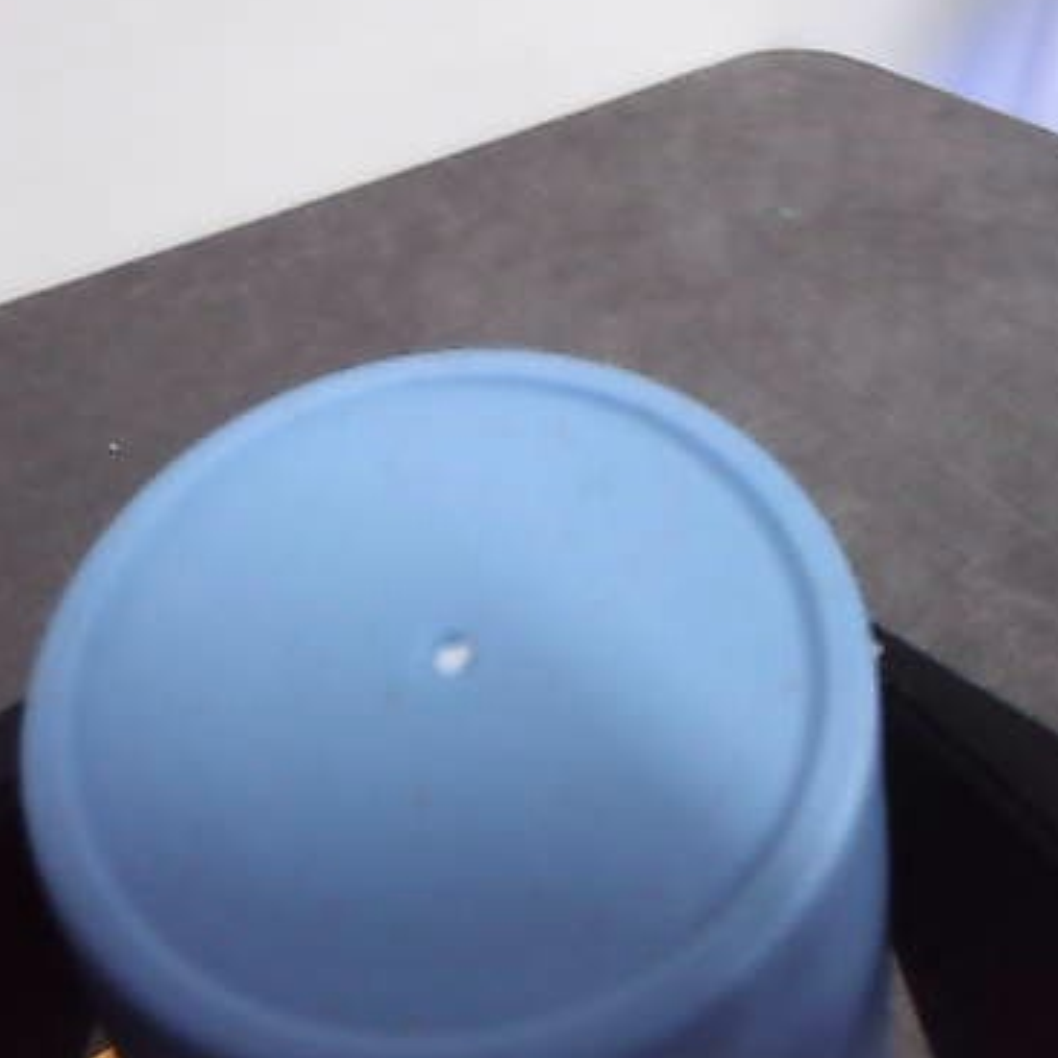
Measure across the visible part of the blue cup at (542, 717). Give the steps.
Real size ≈ 5.6 cm
Edge pixels: (27, 717), (877, 717)
Apparent size = 877 − 27 = 850 px
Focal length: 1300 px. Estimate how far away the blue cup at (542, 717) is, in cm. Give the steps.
Depth = focal length × real size / apparent size = 1300 × 5.6 / 850 = 8.6 cm
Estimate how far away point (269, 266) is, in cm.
64.7
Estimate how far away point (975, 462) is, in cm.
51.1
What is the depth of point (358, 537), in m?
0.096
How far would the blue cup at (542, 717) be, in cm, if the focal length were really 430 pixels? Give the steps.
Depth = focal length × real size / apparent size = 430 × 5.6 / 850 = 2.8 cm
